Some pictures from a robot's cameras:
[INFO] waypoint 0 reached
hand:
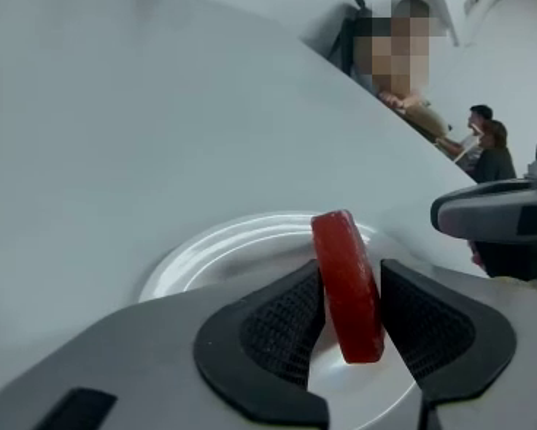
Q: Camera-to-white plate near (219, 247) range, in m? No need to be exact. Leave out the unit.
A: 0.13
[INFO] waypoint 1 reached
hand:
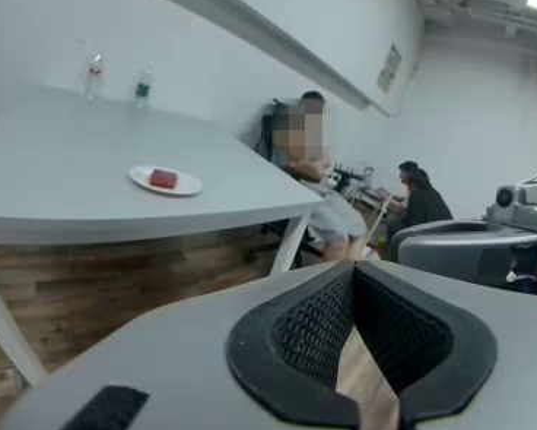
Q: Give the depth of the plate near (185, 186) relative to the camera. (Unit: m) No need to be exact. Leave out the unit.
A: 0.58
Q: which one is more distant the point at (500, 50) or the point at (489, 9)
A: point at (500, 50)
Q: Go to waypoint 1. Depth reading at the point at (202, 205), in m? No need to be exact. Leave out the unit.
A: 0.54
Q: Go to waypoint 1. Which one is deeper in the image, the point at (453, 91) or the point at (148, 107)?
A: point at (453, 91)
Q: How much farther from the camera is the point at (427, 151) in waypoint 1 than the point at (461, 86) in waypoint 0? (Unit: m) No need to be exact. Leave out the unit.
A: 0.72
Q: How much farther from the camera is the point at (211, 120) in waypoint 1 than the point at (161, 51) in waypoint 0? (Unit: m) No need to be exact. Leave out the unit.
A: 1.17
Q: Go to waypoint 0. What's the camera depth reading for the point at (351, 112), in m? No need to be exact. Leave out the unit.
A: 0.34
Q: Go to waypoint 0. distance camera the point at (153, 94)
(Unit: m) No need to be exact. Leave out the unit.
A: 0.19
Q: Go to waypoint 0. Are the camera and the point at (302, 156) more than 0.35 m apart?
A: No.
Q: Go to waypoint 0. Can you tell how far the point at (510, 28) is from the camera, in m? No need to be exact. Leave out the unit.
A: 0.84
